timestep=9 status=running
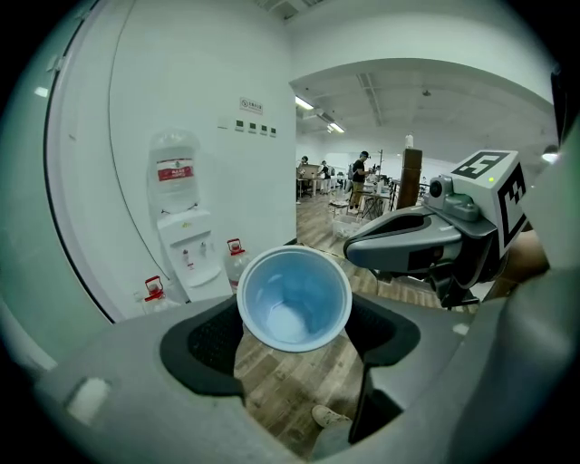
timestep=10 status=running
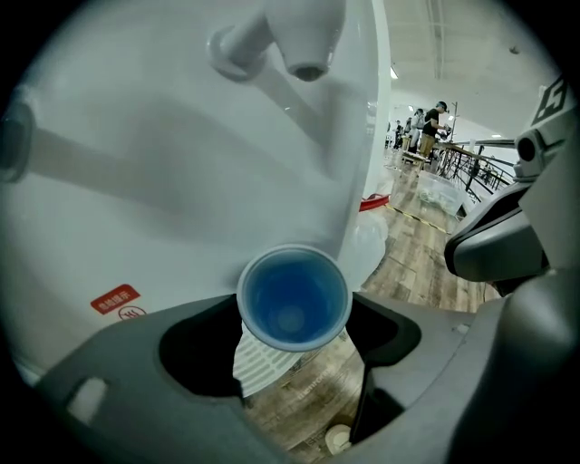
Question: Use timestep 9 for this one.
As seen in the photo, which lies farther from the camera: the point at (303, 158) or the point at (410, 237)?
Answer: The point at (303, 158)

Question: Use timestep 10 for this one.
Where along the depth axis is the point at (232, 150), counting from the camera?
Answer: 6 centimeters

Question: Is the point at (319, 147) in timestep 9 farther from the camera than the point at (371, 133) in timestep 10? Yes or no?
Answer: Yes

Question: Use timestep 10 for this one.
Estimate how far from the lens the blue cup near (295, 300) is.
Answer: 11 centimeters

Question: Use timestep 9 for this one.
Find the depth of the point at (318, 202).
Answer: 476 centimeters

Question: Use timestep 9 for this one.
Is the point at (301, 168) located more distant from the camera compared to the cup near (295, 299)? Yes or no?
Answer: Yes

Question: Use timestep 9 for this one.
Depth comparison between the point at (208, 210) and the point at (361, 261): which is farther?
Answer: The point at (208, 210)

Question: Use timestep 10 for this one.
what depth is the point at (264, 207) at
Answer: 8 centimeters

